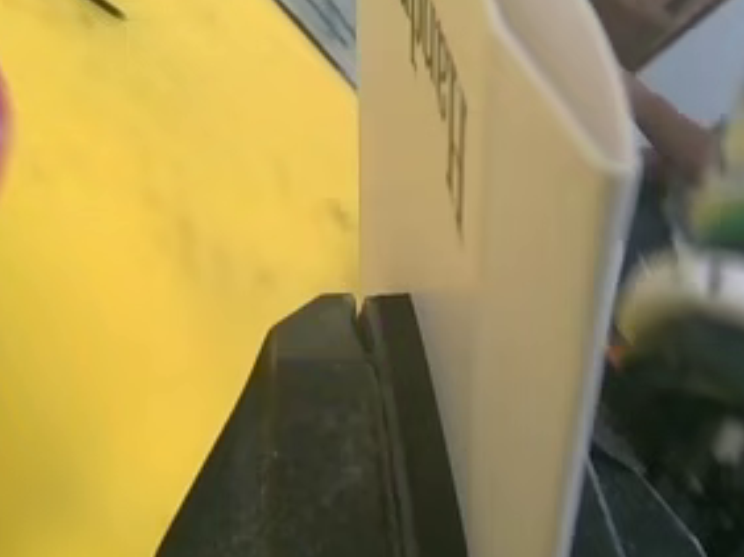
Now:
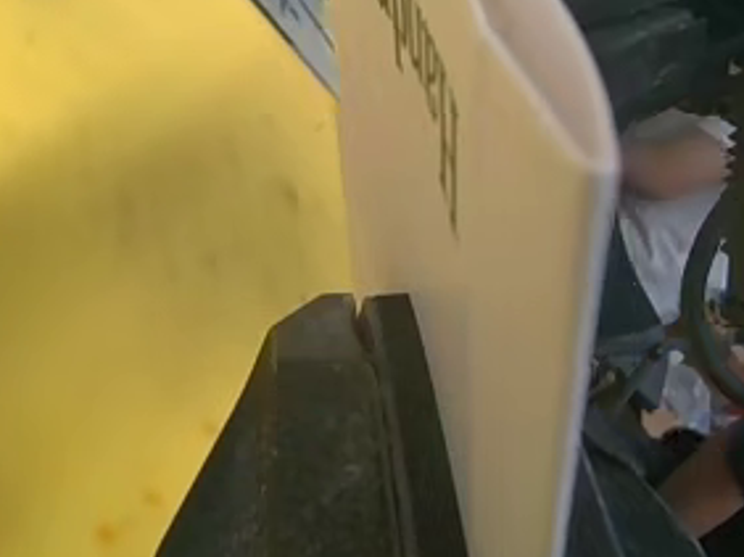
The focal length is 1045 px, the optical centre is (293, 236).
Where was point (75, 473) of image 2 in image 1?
[145, 473]
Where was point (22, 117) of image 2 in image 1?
[90, 147]
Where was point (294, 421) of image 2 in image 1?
on the gripper
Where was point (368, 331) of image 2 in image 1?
on the gripper
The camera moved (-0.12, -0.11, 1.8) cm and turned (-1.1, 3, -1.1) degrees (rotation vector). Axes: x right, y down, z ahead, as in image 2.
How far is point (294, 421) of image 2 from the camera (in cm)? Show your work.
In image 1: it moves with the camera, so can't triangulate
Estimated depth ~ 6.8 cm
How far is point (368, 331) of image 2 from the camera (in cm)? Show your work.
In image 1: it moves with the camera, so can't triangulate
Estimated depth ~ 7.6 cm
